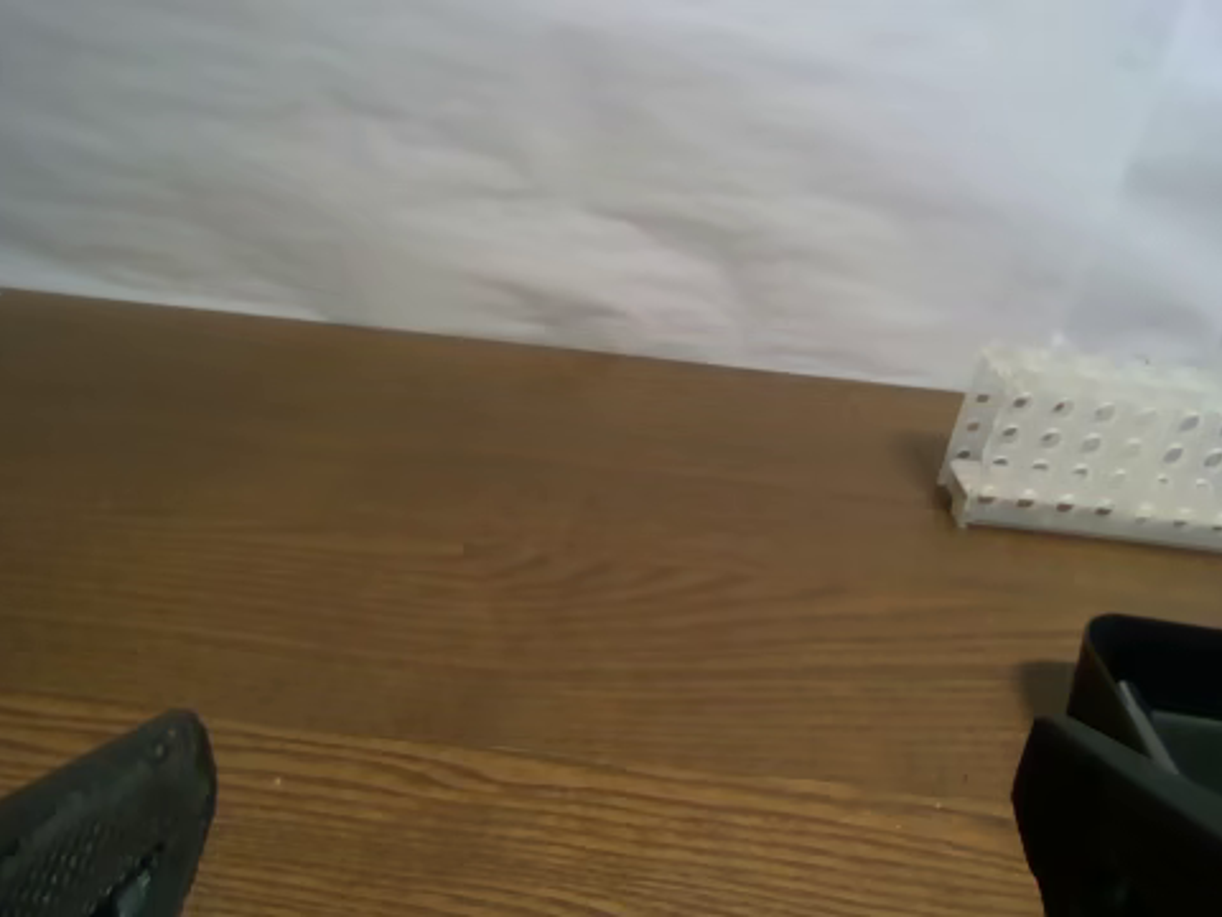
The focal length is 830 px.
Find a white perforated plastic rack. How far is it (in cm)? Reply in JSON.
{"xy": [1111, 449], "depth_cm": 44.5}
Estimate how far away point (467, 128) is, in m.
0.556
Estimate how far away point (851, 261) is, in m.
0.586
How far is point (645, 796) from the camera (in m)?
0.295
